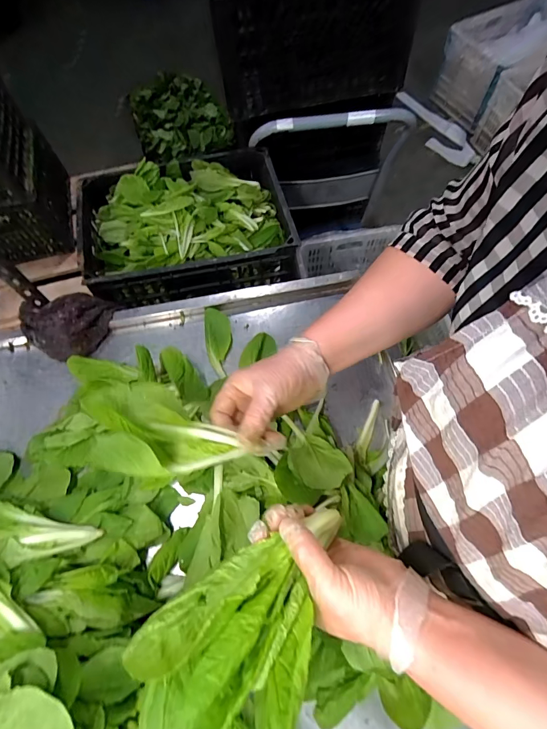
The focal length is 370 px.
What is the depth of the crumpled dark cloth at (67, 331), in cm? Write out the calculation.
Edge pixels: (19, 311), (115, 311)
True size ≈ 15.1 cm
Size in pixels = 115 − 19 = 96 px
Depth = focal length × true size / size in pixels = 370 × 15.1 / 96 = 58.2 cm
